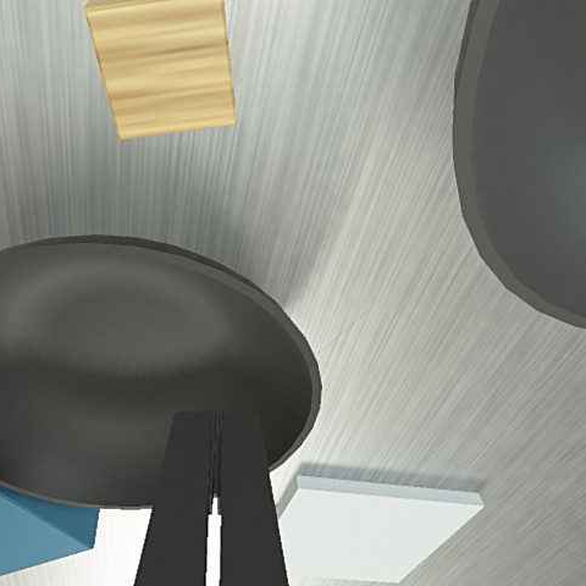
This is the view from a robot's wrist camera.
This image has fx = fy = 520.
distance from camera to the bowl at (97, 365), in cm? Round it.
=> 19 cm
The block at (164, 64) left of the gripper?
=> yes
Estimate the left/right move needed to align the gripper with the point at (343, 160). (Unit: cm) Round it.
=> 3 cm to the right
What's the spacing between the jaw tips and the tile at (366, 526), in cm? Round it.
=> 22 cm
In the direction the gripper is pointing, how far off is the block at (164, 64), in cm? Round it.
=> 4 cm
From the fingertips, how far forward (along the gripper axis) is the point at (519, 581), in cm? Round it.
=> 9 cm
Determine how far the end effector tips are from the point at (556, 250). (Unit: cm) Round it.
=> 10 cm
